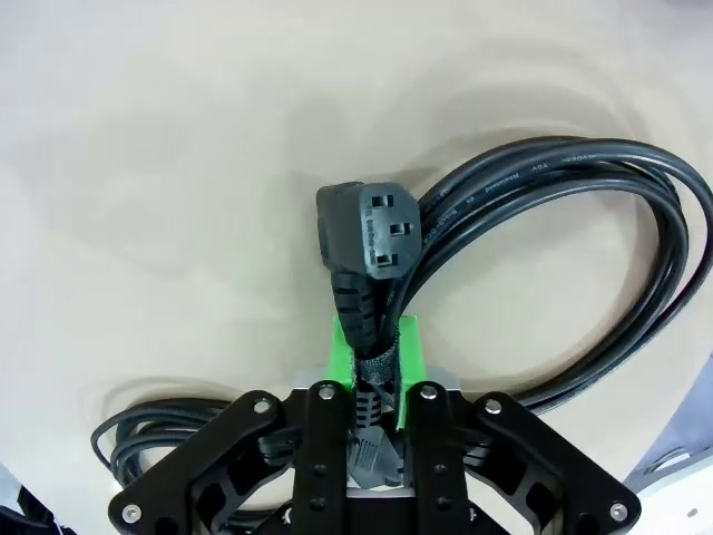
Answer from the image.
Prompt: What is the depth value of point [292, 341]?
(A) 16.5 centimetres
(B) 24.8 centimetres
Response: A

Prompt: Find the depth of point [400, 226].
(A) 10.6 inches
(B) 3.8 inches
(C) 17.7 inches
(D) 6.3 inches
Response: B

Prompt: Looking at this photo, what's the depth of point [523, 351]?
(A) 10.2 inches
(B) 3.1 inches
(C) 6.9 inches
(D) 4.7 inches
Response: C

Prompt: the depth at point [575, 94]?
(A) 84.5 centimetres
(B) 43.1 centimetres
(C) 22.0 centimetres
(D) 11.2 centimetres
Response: D

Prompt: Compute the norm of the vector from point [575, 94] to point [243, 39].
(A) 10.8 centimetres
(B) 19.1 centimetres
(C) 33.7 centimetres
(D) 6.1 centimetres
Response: A

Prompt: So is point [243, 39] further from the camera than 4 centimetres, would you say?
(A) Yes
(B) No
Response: A

